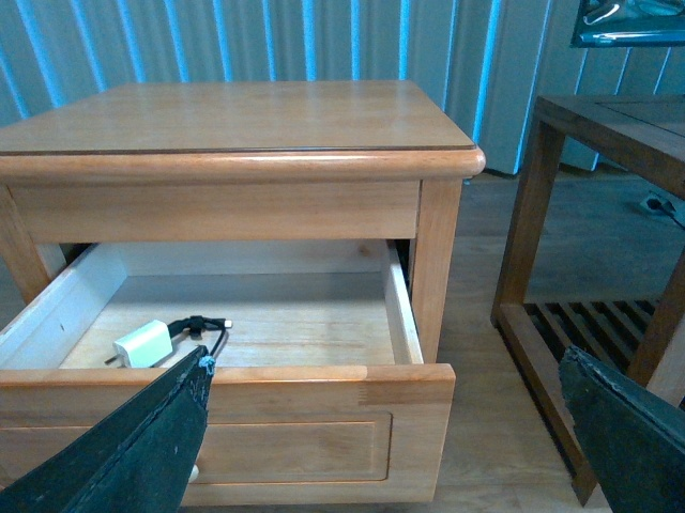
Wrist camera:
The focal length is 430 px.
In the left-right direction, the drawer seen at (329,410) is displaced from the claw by 2 cm left.
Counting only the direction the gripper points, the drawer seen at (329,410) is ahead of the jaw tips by 12 cm.
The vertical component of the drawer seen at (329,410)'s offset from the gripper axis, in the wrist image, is 16 cm down.
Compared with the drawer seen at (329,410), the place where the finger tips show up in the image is higher.
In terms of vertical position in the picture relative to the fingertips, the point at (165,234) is further up.
